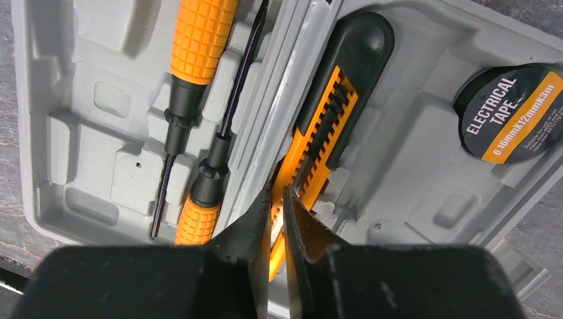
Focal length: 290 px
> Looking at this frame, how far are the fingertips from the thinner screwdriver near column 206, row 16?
Around 8.8 cm to the thinner screwdriver near column 206, row 16.
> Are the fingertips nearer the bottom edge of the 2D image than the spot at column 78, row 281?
No.
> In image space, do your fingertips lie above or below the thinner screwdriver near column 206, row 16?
The fingertips appear below the thinner screwdriver near column 206, row 16 in the picture.
